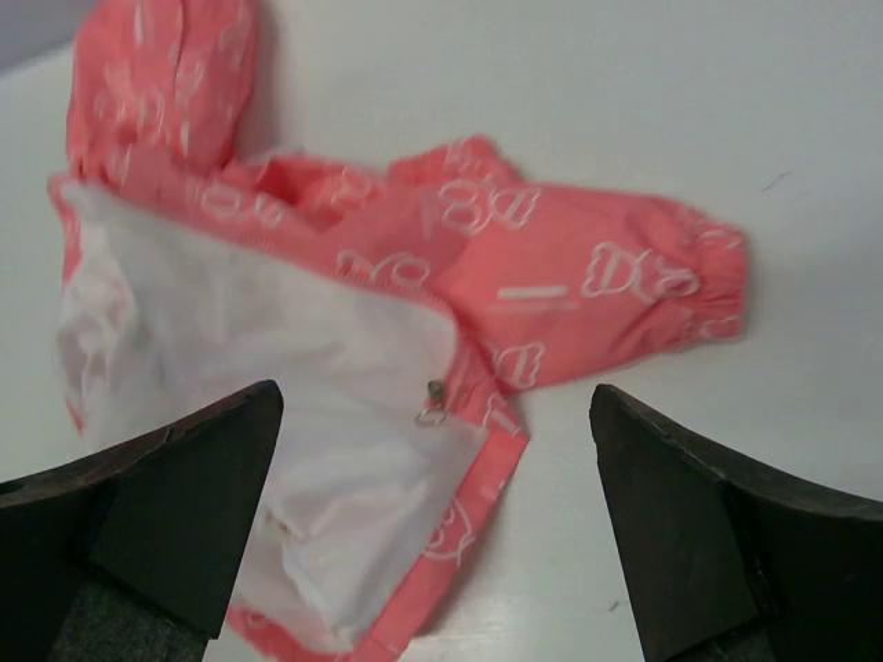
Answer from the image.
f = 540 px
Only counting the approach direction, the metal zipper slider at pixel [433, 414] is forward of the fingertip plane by 9.8 centimetres.
